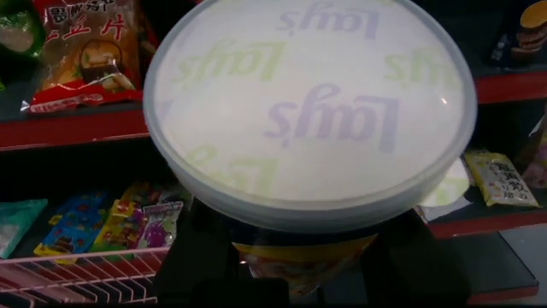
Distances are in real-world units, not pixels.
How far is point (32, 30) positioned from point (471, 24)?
0.884m

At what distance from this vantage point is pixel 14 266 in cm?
45.1

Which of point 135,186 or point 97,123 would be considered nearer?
point 97,123

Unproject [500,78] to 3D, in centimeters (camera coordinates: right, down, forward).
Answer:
(33.6, -11.5, 40.8)

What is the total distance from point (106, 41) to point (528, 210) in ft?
3.418

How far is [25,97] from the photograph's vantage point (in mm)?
419

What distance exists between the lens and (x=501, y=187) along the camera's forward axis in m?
0.761

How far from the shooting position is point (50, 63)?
0.411m

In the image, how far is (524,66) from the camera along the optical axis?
0.417 metres

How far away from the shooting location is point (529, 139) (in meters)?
0.781

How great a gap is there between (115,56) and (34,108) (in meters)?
0.140

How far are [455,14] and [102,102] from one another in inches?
29.93

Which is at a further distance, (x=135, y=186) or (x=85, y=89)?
(x=135, y=186)

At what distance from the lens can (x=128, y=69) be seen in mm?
422

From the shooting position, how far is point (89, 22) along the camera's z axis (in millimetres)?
433

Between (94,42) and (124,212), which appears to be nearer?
(94,42)

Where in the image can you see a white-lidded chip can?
(308, 111)

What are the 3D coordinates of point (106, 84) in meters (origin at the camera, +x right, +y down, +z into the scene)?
(-0.240, -0.104, 0.401)
